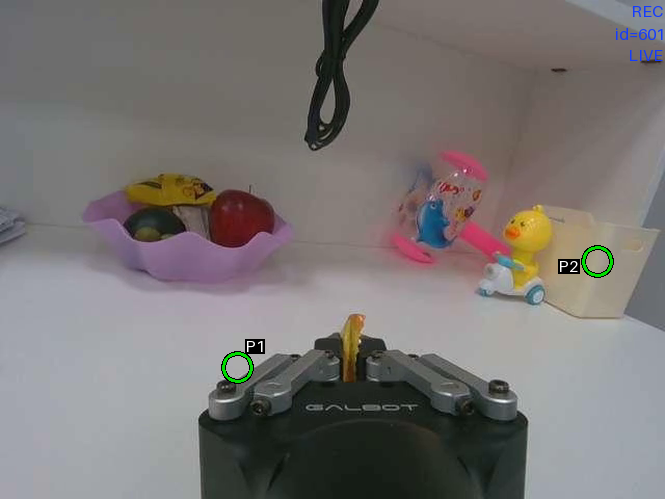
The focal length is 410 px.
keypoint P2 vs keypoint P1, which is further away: keypoint P2
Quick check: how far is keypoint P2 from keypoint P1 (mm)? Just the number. 445
